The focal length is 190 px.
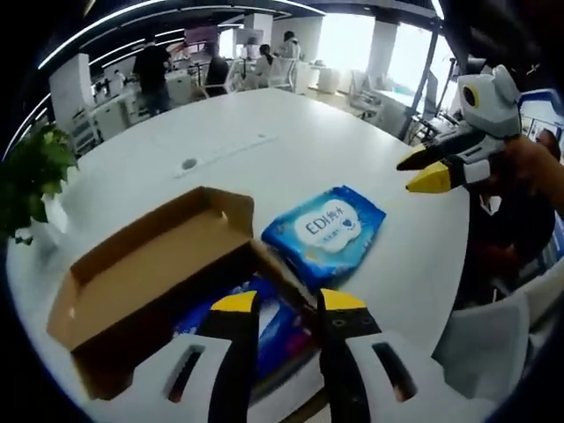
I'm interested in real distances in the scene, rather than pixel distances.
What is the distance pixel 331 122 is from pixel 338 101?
3.697 m

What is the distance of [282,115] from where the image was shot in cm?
61.9

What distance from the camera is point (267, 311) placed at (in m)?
0.156

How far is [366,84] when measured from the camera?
2.359 metres

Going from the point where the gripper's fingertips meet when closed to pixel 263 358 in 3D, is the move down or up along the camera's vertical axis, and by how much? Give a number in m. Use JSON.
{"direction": "down", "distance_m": 0.081}

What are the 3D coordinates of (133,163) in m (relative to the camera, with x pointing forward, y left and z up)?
(0.384, 0.446, 0.133)

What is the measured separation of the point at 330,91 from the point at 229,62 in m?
3.013

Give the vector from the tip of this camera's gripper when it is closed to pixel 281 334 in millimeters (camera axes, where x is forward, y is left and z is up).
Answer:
(18, 4, -63)

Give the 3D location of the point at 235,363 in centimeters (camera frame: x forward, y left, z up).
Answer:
(4.4, 1.8, -5.1)

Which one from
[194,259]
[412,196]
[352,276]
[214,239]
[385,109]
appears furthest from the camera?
[385,109]

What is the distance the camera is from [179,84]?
1.869 m

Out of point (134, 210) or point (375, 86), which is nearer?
point (134, 210)

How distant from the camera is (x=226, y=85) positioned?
1.854 metres

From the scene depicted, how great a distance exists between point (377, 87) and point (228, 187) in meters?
3.643

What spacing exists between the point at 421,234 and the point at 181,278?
39.7cm

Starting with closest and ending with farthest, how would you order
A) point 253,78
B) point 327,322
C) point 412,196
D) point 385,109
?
point 327,322 < point 412,196 < point 385,109 < point 253,78

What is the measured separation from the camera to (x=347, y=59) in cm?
340.8

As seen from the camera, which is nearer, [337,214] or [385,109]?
[337,214]

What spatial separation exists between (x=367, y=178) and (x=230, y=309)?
1.329 feet

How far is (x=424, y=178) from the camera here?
0.475 ft

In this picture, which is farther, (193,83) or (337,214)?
(193,83)

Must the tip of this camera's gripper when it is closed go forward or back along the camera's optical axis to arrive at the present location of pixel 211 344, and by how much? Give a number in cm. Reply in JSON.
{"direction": "back", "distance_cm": 7.6}

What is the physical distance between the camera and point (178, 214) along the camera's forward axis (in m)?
0.252

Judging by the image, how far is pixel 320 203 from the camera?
0.934 ft

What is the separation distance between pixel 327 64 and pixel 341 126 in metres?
4.776

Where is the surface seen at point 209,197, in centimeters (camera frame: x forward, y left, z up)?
(25.8, 11.7, 1.8)

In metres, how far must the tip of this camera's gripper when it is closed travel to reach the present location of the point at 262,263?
0.049
